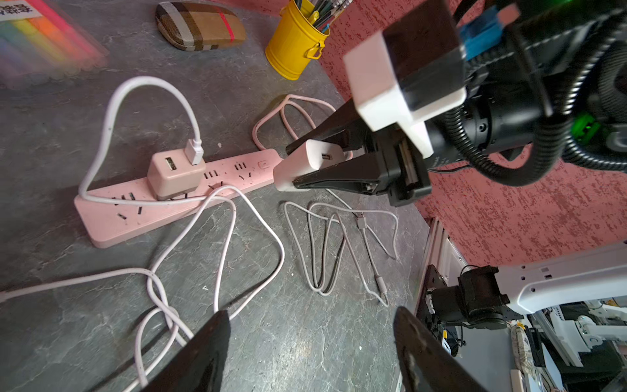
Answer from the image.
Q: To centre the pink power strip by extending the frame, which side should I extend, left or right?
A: left
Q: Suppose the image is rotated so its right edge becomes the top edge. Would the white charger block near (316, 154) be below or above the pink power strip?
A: above
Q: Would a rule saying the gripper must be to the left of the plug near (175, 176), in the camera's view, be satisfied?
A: no
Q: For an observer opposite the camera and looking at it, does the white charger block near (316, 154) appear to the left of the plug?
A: yes
